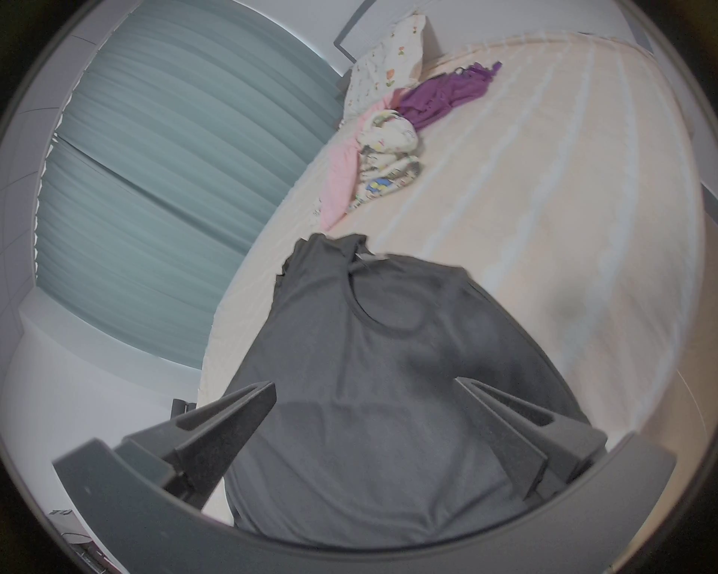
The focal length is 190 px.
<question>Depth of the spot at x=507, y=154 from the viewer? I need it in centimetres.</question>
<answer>16.1 cm</answer>
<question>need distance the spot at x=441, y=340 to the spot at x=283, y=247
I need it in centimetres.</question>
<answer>55.3 cm</answer>
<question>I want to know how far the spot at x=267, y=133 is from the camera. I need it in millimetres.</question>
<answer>1096 mm</answer>
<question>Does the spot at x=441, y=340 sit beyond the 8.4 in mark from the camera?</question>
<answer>nope</answer>
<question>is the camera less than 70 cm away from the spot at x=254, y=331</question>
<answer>yep</answer>
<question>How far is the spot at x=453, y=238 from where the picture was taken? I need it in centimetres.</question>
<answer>17.7 cm</answer>
